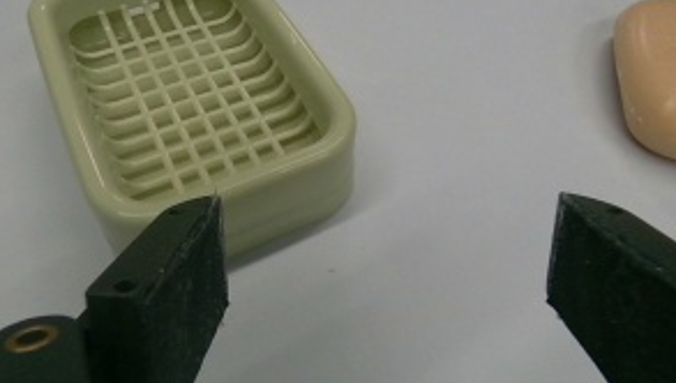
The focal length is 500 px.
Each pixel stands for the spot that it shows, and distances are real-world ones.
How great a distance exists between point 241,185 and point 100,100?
0.242 ft

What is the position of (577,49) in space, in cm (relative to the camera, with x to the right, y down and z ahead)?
(11.4, -6.7, 23.8)

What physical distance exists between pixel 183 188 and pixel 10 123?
86mm

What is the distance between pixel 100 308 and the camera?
66mm

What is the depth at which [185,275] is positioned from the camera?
3.06 inches

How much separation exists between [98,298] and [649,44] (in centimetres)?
22.6

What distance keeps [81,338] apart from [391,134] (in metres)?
0.151

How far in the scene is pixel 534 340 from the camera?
0.507ft

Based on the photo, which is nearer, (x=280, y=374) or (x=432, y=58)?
(x=280, y=374)

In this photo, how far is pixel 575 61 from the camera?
233 millimetres

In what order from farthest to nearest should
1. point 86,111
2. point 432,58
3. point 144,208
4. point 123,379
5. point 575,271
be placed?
point 432,58 → point 86,111 → point 144,208 → point 575,271 → point 123,379

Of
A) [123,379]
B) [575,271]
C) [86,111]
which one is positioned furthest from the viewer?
[86,111]

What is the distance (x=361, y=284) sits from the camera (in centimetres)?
16.2

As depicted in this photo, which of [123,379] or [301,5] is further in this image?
[301,5]

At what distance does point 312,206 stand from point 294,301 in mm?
31

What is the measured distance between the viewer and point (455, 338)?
0.503ft

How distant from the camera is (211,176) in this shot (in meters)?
0.167

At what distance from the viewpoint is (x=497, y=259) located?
0.170m

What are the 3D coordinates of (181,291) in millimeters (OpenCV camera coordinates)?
(-24, 15, 76)

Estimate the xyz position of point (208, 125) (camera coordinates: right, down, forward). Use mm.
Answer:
(-45, -23, 173)

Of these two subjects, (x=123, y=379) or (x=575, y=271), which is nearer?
(x=123, y=379)

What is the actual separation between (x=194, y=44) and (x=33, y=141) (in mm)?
70

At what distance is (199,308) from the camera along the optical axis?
8.3cm
